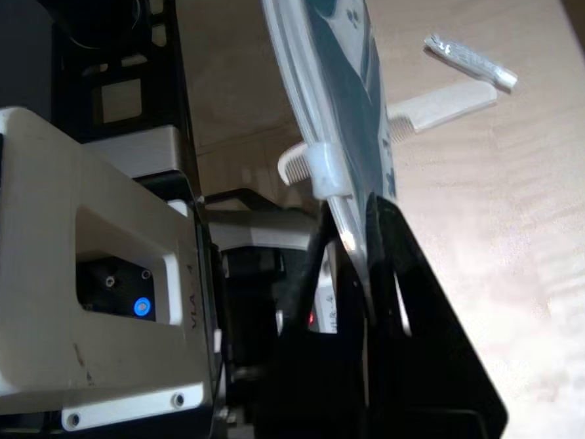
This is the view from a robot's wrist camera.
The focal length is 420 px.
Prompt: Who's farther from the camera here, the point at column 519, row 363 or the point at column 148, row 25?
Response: the point at column 148, row 25

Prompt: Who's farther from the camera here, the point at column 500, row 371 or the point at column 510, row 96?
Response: the point at column 510, row 96

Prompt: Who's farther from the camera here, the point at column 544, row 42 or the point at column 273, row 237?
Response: the point at column 273, row 237

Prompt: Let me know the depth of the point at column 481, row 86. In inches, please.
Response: 11.6 inches

